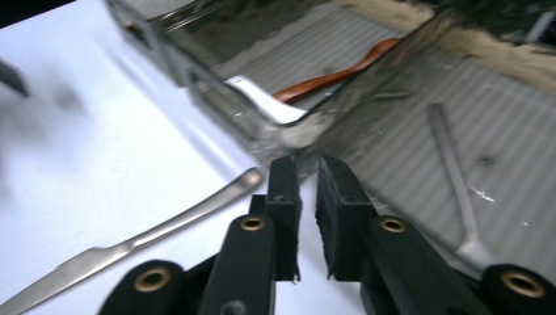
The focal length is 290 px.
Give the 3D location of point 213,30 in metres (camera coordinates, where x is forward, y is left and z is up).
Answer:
(0.354, 0.081, 0.158)

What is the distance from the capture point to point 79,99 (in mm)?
314

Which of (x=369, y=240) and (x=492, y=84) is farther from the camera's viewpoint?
(x=492, y=84)

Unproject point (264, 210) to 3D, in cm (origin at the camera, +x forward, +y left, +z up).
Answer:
(8.0, 0.4, -1.5)

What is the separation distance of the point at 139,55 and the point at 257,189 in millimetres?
251

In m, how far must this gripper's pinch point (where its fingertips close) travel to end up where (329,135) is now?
0.103

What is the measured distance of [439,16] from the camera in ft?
0.727

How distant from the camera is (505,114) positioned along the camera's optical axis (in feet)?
0.825

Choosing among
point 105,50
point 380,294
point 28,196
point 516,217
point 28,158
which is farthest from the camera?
point 105,50

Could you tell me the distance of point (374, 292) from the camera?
0.069m

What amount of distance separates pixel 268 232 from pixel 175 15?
0.372 meters

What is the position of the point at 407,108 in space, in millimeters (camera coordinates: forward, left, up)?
(265, -120, 46)

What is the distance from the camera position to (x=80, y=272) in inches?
7.91

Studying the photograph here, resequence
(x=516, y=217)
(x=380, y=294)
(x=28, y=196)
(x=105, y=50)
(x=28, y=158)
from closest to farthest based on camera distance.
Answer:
(x=380, y=294), (x=516, y=217), (x=28, y=196), (x=28, y=158), (x=105, y=50)

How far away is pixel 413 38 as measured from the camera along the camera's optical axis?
211 millimetres

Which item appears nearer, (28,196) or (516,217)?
(516,217)

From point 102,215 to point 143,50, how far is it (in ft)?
0.648

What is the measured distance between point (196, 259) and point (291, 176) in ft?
0.471

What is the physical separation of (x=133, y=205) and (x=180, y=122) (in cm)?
9.0

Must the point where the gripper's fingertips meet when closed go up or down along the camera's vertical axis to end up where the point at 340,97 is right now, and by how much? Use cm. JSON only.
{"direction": "up", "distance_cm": 4.5}

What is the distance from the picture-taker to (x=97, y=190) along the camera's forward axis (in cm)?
24.2

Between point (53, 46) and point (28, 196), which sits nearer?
point (28, 196)

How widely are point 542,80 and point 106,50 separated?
0.483 metres

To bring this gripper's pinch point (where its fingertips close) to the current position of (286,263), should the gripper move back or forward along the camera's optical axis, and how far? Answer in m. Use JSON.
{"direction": "back", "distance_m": 0.036}

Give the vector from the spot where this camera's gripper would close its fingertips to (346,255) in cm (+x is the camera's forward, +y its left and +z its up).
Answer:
(-3.6, -1.0, -2.0)

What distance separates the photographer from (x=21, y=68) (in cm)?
35.9

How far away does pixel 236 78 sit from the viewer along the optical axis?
0.960ft
